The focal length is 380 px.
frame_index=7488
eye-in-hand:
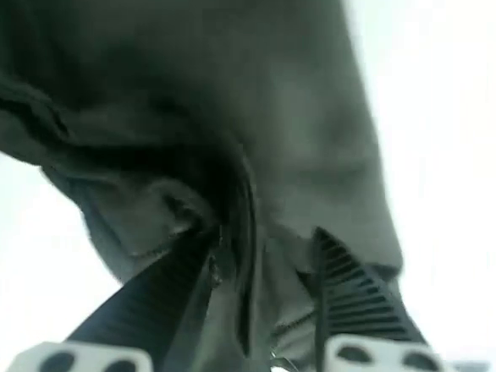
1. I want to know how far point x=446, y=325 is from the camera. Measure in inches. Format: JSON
{"estimate_in": 7.4}
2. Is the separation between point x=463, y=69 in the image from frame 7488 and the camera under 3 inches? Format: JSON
{"estimate": false}
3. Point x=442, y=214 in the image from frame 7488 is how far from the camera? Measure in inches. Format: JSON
{"estimate_in": 6.3}
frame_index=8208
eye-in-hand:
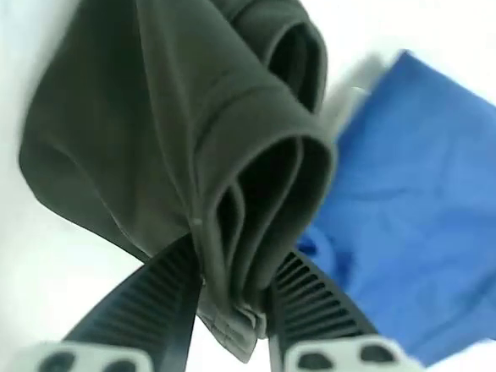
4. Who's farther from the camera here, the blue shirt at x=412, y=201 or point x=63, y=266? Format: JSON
{"estimate": "point x=63, y=266"}
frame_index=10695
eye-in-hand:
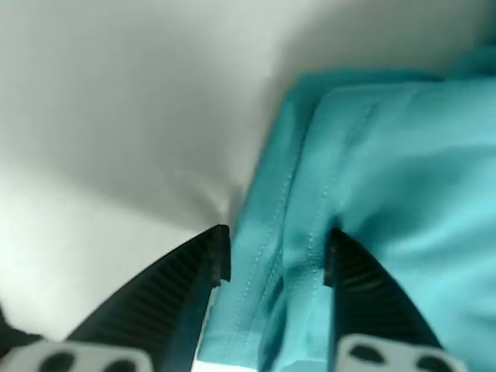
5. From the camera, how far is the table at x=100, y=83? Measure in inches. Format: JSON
{"estimate_in": 3.8}
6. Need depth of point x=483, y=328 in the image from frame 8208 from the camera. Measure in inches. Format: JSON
{"estimate_in": 8.9}
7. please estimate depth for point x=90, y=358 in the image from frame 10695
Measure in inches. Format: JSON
{"estimate_in": 2.9}
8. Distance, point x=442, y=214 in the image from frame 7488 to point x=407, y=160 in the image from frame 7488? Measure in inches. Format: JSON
{"estimate_in": 1.2}
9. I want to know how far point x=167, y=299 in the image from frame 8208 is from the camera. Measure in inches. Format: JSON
{"estimate_in": 3.9}
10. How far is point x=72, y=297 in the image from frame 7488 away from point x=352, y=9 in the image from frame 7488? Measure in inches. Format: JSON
{"estimate_in": 6.9}
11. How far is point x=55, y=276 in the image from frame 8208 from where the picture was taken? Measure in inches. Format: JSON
{"estimate_in": 9.5}
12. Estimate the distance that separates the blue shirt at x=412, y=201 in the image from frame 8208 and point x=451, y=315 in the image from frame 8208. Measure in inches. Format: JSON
{"estimate_in": 3.2}
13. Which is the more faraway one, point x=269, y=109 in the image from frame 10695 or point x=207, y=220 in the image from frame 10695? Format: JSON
{"estimate": "point x=207, y=220 in the image from frame 10695"}
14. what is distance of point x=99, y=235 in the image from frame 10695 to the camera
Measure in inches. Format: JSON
{"estimate_in": 4.9}
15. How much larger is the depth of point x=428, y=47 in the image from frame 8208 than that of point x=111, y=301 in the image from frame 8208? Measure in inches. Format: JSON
{"estimate_in": 5.0}
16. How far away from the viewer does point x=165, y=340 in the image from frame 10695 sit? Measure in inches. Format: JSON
{"estimate_in": 3.3}
